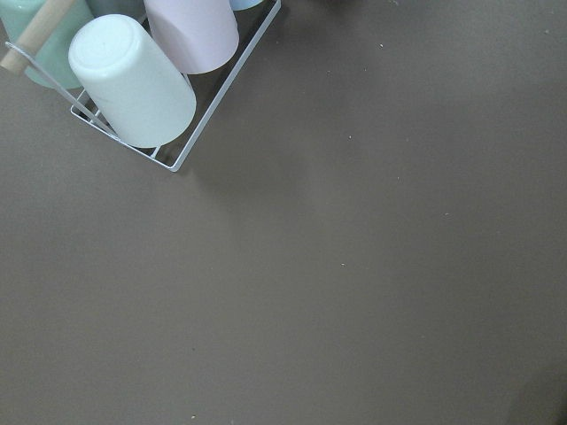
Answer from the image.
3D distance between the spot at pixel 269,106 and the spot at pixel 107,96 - 18.7 centimetres
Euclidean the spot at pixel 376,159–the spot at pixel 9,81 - 41.3 centimetres
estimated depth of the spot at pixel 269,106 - 44.2 centimetres
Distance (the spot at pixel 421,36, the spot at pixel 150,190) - 33.6 centimetres
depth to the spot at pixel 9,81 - 45.7 centimetres
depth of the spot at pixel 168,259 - 41.7 centimetres
